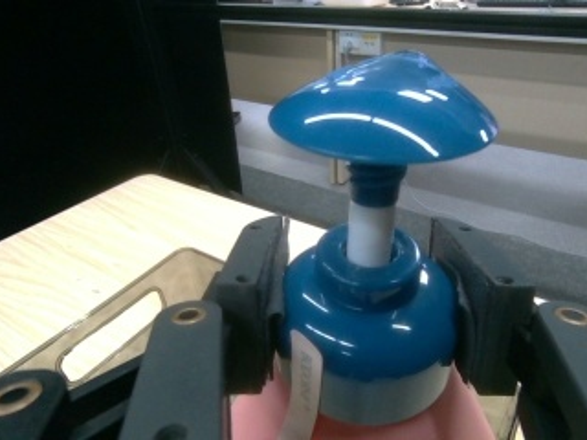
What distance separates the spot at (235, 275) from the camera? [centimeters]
The camera is 7.5 centimeters from the spot at (235, 275).
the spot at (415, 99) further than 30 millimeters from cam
yep
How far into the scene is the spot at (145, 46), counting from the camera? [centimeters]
The depth is 126.6 centimeters.
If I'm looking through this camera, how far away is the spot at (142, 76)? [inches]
About 52.0 inches from the camera.
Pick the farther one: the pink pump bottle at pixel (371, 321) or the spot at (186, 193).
The spot at (186, 193) is further away.
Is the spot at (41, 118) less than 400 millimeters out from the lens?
nope
